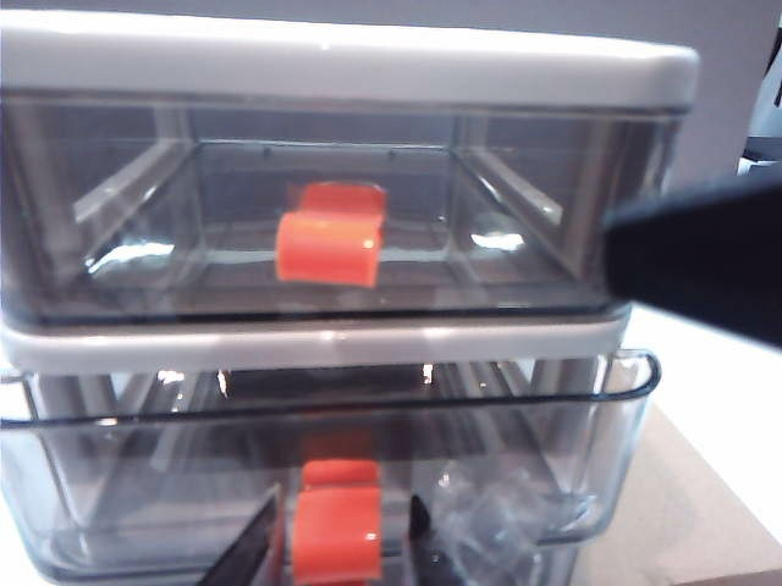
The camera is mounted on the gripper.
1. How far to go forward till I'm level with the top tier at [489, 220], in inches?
1.4
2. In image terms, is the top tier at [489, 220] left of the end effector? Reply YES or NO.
NO.
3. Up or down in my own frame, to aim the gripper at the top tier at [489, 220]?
up
